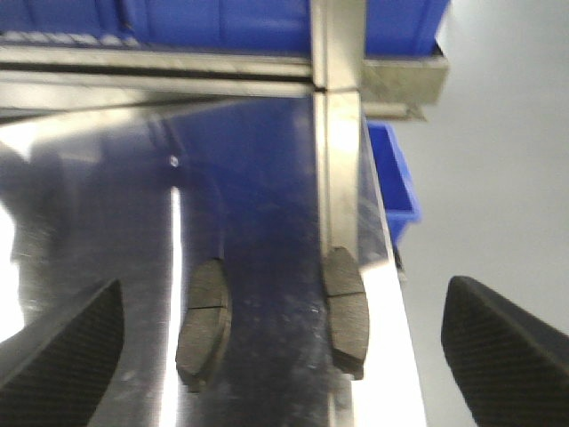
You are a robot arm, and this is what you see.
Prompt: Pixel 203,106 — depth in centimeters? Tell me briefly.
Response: Close to 59.7 centimetres.

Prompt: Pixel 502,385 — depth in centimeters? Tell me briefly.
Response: Close to 9.4 centimetres.

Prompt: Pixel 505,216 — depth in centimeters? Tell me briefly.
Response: Close to 144.2 centimetres.

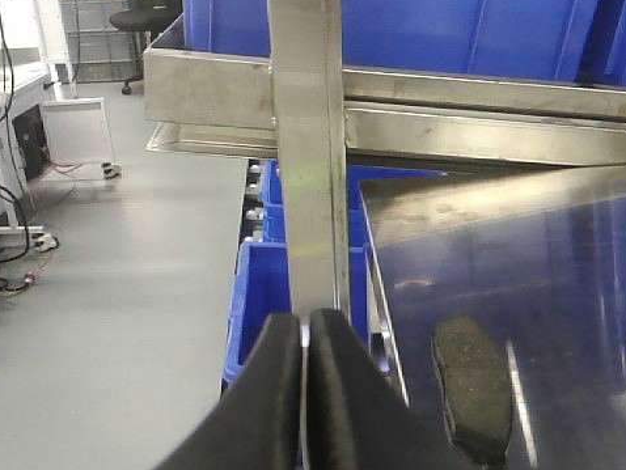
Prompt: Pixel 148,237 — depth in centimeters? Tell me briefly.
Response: Close to 231.5 centimetres.

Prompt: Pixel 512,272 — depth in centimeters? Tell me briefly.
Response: Close to 46.2 centimetres.

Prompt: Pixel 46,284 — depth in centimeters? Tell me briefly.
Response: Close to 204.4 centimetres.

